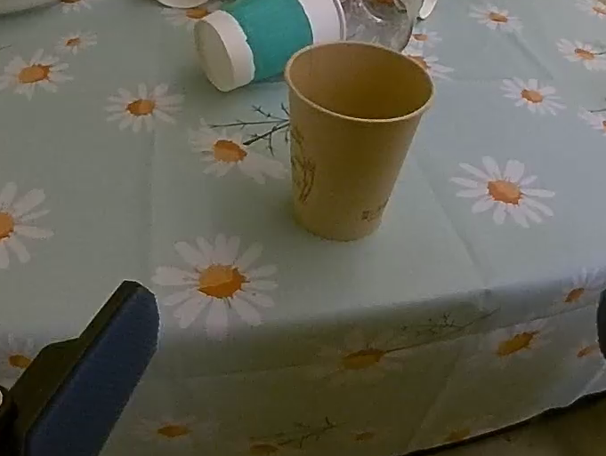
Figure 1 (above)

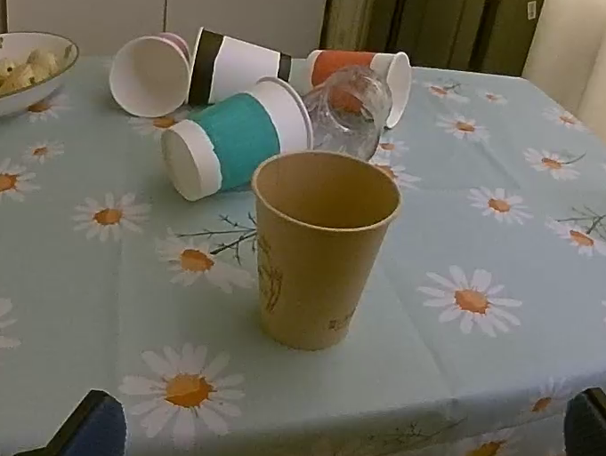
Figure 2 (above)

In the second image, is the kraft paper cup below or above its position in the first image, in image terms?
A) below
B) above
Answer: A)
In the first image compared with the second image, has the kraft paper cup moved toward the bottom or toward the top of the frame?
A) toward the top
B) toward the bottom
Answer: A)
